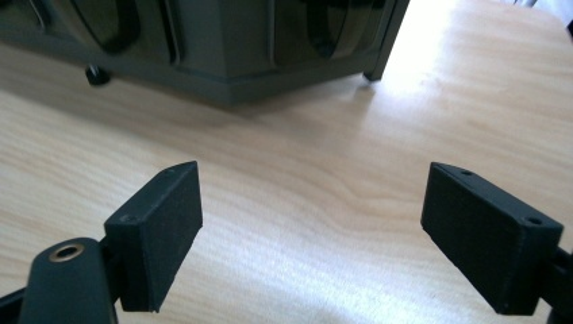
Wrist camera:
Compute the depth of point (488, 281) in camera coordinates. In cm, please.

approximately 7.3 cm

how far away is point (453, 191) from the camera in this shot
In cm, please.

approximately 8.4 cm

Estimate the camera's range to point (39, 180). In cm, please.

approximately 18.2 cm

how far away is point (62, 118) from the camera in this shot
In cm, please.

approximately 21.7 cm

